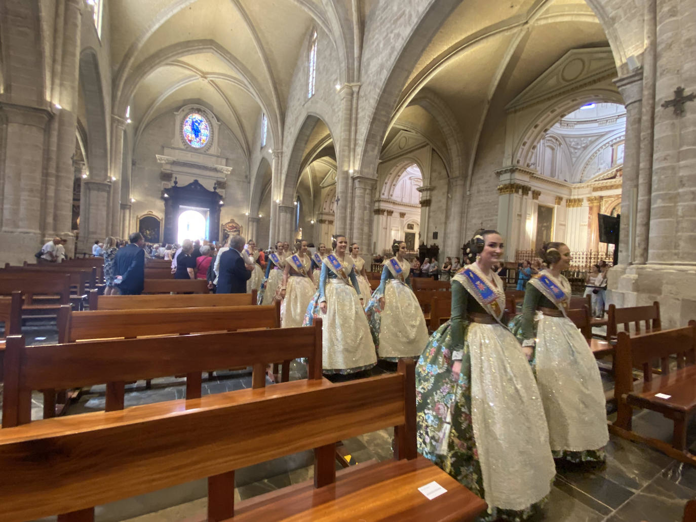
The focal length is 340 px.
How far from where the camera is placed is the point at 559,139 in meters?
18.7

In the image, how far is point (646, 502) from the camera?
6.95ft

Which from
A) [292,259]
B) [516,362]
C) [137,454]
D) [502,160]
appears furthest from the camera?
[502,160]

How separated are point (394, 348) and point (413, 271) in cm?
1117

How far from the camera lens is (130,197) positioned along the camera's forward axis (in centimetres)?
2331

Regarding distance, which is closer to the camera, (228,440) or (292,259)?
(228,440)

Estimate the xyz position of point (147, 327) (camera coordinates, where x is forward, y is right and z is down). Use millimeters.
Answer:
(2729, -1589, 530)

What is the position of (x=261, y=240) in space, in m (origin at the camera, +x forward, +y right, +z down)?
(29.19, -7.33, -1.72)

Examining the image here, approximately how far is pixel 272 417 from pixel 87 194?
63.1 feet

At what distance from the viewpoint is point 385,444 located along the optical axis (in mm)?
2693

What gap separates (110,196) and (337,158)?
10873 mm

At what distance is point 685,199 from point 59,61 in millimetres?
13501

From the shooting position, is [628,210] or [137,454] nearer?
[137,454]

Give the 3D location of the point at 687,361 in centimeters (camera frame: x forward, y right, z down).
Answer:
(357, 352, 104)

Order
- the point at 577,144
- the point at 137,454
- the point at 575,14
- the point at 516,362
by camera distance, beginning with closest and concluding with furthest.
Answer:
the point at 137,454 < the point at 516,362 < the point at 575,14 < the point at 577,144

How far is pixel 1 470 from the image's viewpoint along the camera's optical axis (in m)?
0.80

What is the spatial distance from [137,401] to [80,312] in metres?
1.26

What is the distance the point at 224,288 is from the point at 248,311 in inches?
84.2

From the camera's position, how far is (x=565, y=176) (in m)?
18.6

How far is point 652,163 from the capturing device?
17.2 feet

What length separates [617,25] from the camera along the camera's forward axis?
19.0 ft

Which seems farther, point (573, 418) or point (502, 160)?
point (502, 160)

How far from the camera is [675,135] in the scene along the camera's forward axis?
489 cm
